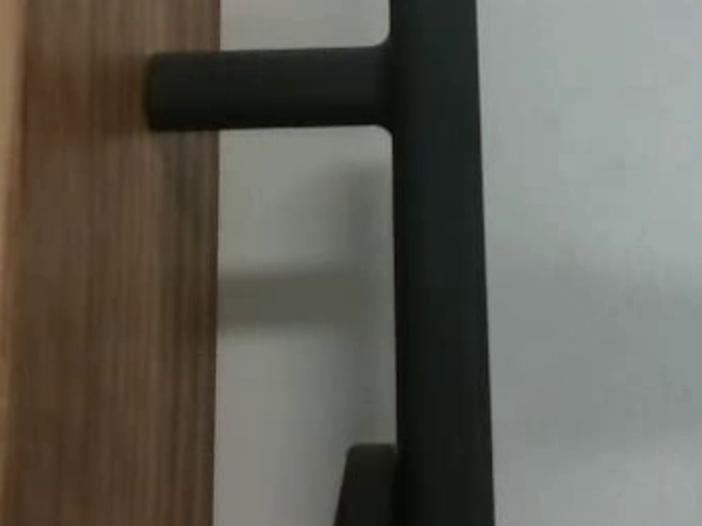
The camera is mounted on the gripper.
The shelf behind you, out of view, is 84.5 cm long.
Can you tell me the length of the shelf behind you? 84.5 cm
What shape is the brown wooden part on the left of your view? It is a long, straight-edged strip.
distance camera the spot at (x=291, y=292)
(Unit: mm) Approximately 280 mm.
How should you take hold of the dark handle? Grip firmly around its main bar.
What depth does the camera see the spot at (x=511, y=142) at? (Unit: mm) 281 mm or so.
whats closer to the camera the spot at (x=559, y=342) or the handle located at (x=428, y=275) It looks like the handle located at (x=428, y=275) is nearer.
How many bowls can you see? I can see no bowls.
